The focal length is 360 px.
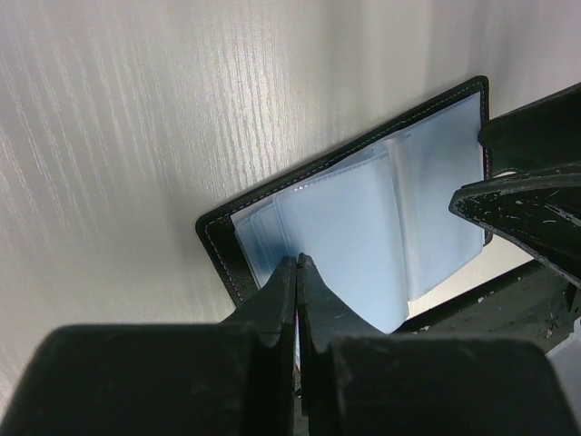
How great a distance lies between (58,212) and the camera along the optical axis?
10.7 cm

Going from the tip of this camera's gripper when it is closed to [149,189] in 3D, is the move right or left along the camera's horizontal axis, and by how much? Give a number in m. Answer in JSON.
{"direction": "left", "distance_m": 0.049}

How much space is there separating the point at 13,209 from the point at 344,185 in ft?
0.37

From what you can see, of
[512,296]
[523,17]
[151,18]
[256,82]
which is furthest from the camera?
[512,296]

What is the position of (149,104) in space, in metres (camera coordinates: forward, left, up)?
(0.109, 0.045, 0.035)

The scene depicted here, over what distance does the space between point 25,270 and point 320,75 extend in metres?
0.12

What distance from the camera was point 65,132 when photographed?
10.1 cm

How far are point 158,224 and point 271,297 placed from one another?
0.05 metres

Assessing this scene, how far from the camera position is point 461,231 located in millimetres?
205

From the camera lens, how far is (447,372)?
0.03 metres

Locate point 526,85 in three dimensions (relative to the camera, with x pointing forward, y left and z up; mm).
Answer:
(194, -128, 74)

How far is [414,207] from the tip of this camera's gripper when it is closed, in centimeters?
6.9

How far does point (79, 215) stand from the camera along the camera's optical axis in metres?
0.11

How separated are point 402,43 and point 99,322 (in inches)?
6.28

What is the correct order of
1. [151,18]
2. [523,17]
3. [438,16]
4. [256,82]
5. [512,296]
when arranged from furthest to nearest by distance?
[512,296], [523,17], [438,16], [256,82], [151,18]

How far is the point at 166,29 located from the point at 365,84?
7.8 centimetres

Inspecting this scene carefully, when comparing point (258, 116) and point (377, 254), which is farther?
point (377, 254)

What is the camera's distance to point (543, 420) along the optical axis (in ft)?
0.09

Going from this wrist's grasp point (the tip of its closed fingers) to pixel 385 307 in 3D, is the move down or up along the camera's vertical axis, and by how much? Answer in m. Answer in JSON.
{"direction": "down", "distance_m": 0.029}

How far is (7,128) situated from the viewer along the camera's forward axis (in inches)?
3.72

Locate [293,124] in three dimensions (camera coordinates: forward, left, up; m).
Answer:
(0.135, 0.001, 0.036)

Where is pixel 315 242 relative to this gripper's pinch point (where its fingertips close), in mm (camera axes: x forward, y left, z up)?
(4, -8, 9)

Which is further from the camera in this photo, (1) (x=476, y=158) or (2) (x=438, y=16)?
(1) (x=476, y=158)

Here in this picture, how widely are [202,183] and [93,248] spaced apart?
0.04 metres

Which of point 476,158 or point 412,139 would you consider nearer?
point 412,139

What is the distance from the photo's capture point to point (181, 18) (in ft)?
0.34

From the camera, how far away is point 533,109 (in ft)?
0.53
